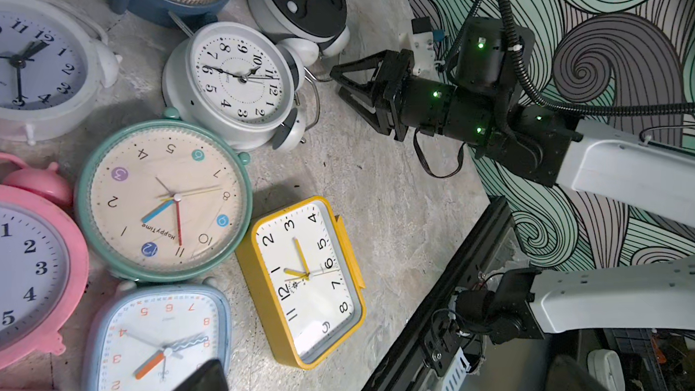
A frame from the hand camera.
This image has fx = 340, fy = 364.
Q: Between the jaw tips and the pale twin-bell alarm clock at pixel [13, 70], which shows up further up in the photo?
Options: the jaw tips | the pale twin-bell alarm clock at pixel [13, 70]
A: the pale twin-bell alarm clock at pixel [13, 70]
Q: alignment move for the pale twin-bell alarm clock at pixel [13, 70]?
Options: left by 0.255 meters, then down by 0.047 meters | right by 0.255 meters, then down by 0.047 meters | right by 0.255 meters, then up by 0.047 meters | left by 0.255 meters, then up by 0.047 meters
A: left by 0.255 meters, then up by 0.047 meters
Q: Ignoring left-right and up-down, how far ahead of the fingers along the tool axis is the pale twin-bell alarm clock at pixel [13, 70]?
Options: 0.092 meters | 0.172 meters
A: 0.172 meters
